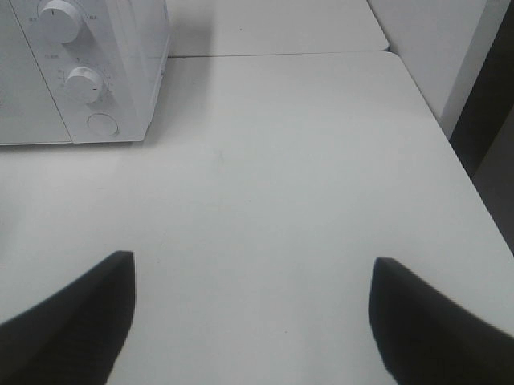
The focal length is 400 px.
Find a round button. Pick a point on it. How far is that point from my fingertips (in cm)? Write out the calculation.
Where the fingertips would meet: at (257, 281), depth ~ 12.0 cm
Round button: at (100, 123), depth ~ 50.0 cm
Forward = object depth - fingertip depth = 50.0 - 12.0 = 38.0 cm
Right of the fingertips ~ -19.4 cm
Down from the fingertips ~ -9.8 cm
Distance = sqrt(forward**2 + right**2 + down**2) = sqrt(38.0**2 + (-19.4)**2 + (-9.8)**2) = 43.8 cm
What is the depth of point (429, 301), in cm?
9.5
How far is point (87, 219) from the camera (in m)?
0.453
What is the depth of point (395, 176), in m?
0.489
